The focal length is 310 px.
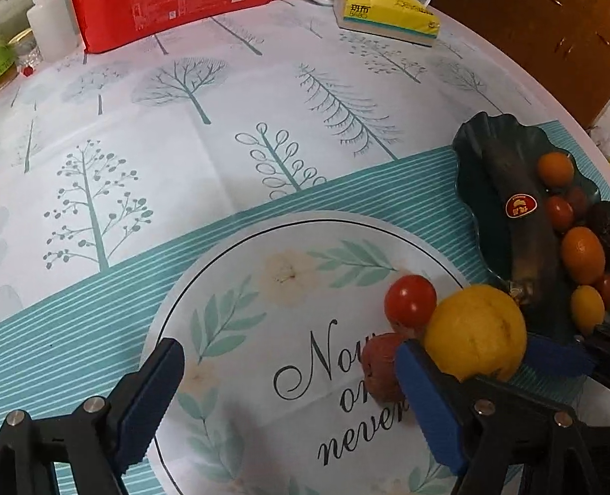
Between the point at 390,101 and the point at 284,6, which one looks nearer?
the point at 390,101

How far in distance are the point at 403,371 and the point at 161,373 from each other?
8.7cm

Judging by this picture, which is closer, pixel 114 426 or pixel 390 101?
pixel 114 426

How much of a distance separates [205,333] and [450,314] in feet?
0.387

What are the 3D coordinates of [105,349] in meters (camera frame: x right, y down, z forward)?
(-0.104, 0.053, 0.130)

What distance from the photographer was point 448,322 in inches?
4.95

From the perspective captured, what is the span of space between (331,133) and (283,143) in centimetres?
3.9

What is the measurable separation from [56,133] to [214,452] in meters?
0.286

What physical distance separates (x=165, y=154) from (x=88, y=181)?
6.2 cm

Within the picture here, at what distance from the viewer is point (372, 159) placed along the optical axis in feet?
0.693

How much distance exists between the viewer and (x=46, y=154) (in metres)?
0.187

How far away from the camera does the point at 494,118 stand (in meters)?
0.230

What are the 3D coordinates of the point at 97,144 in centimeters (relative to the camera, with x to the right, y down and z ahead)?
(-16.3, -8.4, 19.4)

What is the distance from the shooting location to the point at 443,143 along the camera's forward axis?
0.234 m

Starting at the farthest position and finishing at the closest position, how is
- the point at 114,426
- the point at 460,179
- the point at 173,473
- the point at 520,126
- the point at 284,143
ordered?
1. the point at 520,126
2. the point at 284,143
3. the point at 460,179
4. the point at 173,473
5. the point at 114,426

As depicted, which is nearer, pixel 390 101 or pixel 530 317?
pixel 530 317

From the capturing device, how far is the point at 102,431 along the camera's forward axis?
2.27 inches

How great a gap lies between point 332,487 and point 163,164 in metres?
0.218

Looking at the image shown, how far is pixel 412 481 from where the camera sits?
11.6cm

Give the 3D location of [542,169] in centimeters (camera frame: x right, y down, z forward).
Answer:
(22.2, -7.5, 21.6)

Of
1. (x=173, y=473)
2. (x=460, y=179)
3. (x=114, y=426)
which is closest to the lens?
(x=114, y=426)

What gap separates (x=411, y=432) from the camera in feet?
0.425

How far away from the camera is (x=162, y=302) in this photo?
14.6 centimetres
